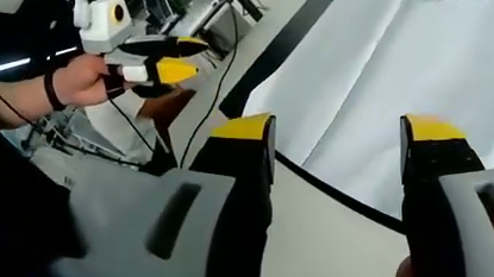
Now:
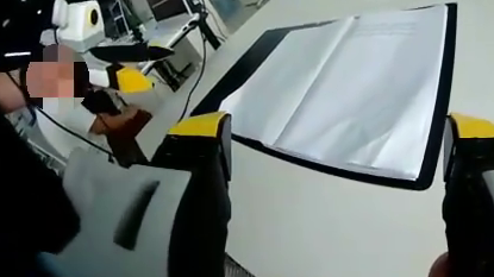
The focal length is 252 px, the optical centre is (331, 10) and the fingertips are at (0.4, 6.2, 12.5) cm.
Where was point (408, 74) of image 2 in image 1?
out of view
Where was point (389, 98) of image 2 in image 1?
[481, 82]
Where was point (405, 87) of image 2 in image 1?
out of view
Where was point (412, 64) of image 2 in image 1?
out of view
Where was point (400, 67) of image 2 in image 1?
[491, 40]
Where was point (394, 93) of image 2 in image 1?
[487, 75]
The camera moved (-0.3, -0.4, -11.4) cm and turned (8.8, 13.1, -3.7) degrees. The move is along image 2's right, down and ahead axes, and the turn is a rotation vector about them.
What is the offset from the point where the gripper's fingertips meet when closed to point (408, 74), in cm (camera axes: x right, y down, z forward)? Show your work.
Same point in image 1: out of view, so can't triangulate
Estimated depth ≈ 30.6 cm
Right of the camera ≈ 9.9 cm
Down from the camera ≈ 8.2 cm
Offset = (right, down, depth) − fingertips = (9.9, 8.2, 30.6) − (0.4, 6.2, 12.5) = (9.5, 2.0, 18.1) cm
Between the fingers? no
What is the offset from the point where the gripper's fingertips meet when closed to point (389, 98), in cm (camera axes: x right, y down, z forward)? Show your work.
Same point in image 1: (481, 82)
Lens distortion: too large to triangulate
Estimated depth ≈ 28.2 cm
Right of the camera ≈ 6.9 cm
Down from the camera ≈ 10.5 cm
Offset = (right, down, depth) − fingertips = (6.9, 10.5, 28.2) − (0.4, 6.2, 12.5) = (6.5, 4.3, 15.7) cm
Between the fingers? no
